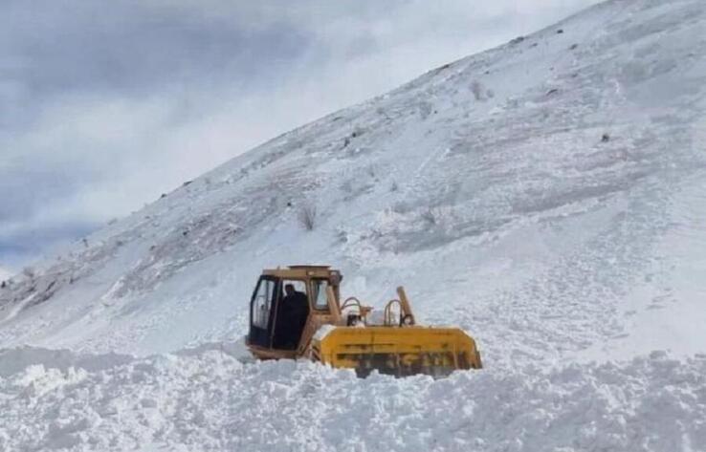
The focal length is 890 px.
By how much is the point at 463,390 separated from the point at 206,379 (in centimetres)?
321

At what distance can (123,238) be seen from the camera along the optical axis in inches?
1240

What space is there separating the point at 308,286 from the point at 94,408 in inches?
169

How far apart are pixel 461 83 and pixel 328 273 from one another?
2070 centimetres

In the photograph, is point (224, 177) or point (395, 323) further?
point (224, 177)

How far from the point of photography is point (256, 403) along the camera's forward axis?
8734 mm

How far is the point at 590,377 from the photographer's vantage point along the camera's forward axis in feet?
23.5

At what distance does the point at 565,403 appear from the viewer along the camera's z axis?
6.84 meters

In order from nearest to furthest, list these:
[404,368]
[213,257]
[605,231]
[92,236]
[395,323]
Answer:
[404,368]
[395,323]
[605,231]
[213,257]
[92,236]

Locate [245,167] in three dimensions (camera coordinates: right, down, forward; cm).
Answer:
(-415, -225, 3450)

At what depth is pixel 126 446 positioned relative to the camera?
8.18 metres

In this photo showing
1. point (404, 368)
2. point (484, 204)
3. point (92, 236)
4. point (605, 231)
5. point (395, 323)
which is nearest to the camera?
point (404, 368)

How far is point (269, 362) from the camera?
387 inches

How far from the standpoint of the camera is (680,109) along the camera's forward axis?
68.6 ft

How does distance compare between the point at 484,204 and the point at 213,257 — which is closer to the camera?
the point at 484,204

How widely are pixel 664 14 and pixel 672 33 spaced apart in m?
3.00

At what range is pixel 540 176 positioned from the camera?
19.6 metres

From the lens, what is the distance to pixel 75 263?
3119 centimetres

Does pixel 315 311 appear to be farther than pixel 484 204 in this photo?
No

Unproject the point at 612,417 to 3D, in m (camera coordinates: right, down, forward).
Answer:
(1.86, 1.37, 6.39)

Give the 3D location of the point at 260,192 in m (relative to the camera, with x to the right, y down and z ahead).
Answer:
(-2.81, -1.02, 27.17)

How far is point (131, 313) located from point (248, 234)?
3764 mm

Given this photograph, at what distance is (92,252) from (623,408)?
27.4m
